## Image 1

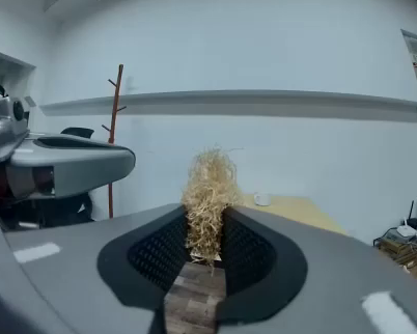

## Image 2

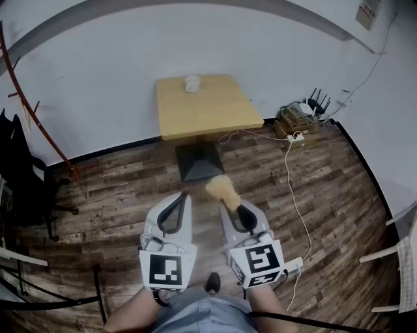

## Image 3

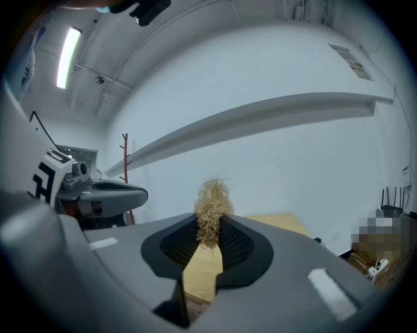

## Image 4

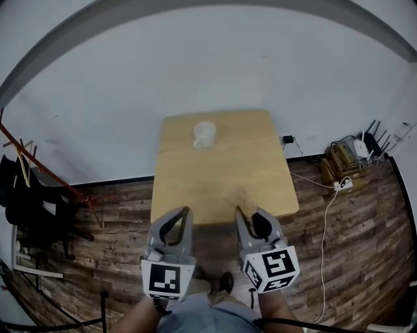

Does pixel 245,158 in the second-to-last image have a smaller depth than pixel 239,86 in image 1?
Yes.
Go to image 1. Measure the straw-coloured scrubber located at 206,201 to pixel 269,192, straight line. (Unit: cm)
~116.3 cm.
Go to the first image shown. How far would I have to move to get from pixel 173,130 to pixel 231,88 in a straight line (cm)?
~57.7 cm.
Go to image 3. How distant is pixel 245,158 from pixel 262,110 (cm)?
~37.9 cm.
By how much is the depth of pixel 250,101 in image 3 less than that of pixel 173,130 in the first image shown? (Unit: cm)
71.5 cm.
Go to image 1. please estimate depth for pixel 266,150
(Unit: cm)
~110.6 cm.
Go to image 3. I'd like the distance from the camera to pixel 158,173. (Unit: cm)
~103.7 cm.
